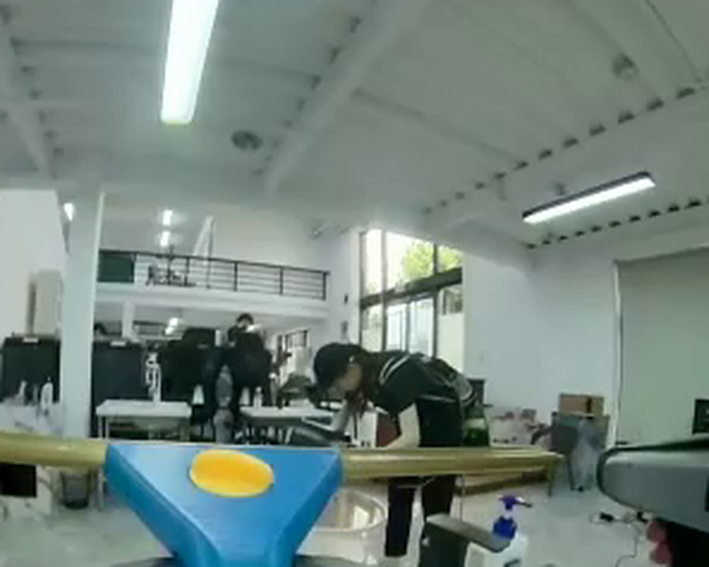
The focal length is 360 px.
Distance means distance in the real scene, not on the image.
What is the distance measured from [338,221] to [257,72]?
78.30 inches

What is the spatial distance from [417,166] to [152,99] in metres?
2.383

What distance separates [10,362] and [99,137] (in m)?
2.205

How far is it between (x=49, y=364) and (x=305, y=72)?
10.328 ft

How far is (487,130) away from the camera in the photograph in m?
3.095

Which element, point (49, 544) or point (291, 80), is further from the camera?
point (291, 80)

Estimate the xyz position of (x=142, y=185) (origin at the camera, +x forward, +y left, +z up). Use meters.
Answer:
(3.078, 1.890, 1.019)

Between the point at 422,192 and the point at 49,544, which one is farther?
the point at 422,192

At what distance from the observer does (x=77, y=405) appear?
2354mm

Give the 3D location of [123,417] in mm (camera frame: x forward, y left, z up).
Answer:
(2326, 1790, -1013)

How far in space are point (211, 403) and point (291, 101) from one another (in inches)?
106.30

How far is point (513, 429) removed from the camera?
4.490 m

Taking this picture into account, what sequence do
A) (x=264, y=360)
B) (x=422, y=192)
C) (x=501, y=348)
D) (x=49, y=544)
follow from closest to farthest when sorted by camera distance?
(x=49, y=544) → (x=264, y=360) → (x=422, y=192) → (x=501, y=348)

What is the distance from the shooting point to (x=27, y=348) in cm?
234.6

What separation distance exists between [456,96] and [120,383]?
3683 mm

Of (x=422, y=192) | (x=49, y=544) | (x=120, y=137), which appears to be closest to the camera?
(x=49, y=544)

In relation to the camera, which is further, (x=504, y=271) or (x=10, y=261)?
(x=504, y=271)

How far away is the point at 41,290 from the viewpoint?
3460 millimetres

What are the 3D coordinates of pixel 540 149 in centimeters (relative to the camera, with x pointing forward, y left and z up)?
(328.0, -163.2, 119.0)

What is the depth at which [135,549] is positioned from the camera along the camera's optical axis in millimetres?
1600

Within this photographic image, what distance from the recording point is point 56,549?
4.326 ft

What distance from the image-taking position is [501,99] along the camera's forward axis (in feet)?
8.954

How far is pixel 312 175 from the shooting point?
149.49 inches
